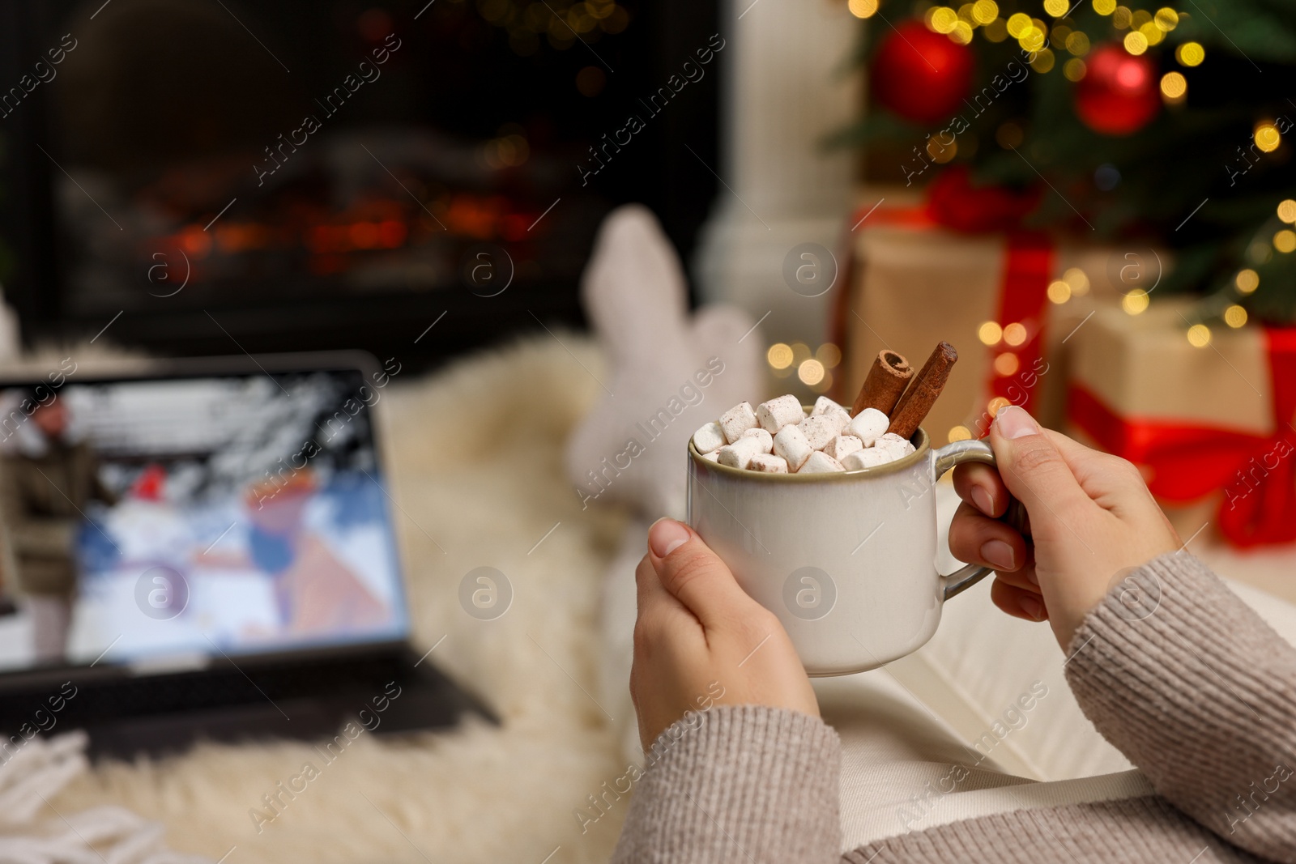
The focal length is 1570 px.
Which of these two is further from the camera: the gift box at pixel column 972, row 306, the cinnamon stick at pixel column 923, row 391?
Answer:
The gift box
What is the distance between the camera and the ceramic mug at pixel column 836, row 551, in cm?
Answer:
57.7 centimeters
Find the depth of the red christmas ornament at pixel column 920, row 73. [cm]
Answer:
131.5 centimeters
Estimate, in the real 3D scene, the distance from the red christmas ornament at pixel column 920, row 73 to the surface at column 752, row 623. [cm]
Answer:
85.9 centimeters
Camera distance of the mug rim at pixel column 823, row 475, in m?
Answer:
0.566 meters
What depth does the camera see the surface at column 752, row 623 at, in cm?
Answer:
56.4 centimeters
